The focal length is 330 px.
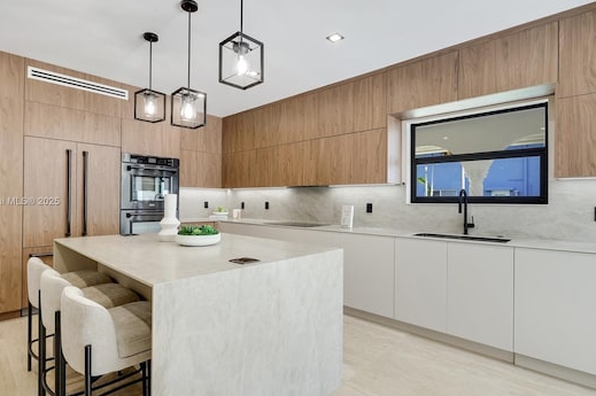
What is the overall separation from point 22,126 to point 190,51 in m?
1.94

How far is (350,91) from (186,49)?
1.87m

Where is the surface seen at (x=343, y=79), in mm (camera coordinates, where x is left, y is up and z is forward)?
(-526, 1384, 3963)

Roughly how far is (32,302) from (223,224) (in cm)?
307

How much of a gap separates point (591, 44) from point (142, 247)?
3476 mm

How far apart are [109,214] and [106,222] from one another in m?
0.10

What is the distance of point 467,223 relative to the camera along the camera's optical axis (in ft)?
11.0

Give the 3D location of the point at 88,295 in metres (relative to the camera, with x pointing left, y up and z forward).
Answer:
(1.28, -0.59, 1.96)

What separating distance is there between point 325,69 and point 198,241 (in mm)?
2415

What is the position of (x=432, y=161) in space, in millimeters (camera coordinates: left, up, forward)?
(-1455, 401, 3740)

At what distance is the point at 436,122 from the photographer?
3.71m

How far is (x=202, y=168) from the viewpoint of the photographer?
17.2 feet

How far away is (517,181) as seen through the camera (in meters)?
3.17

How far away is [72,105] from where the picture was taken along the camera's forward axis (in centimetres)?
368

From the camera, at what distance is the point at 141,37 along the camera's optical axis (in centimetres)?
291

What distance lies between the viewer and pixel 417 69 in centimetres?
339

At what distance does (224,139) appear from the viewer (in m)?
5.60

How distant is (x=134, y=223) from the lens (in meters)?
4.17

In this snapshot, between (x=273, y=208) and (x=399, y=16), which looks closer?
(x=399, y=16)

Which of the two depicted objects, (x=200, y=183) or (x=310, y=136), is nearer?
(x=310, y=136)

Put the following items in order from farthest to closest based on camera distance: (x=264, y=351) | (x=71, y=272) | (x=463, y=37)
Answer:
(x=463, y=37) → (x=71, y=272) → (x=264, y=351)

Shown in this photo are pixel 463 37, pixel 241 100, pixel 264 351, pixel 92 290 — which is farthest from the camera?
pixel 241 100

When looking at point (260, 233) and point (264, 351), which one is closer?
point (264, 351)
